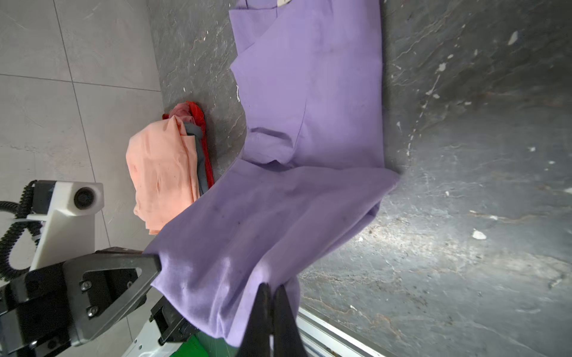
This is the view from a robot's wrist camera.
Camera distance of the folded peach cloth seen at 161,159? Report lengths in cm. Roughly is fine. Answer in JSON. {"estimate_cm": 41}
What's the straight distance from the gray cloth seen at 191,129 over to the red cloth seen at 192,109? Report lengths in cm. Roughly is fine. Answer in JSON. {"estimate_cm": 6}
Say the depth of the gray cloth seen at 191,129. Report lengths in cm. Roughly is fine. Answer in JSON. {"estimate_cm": 38}
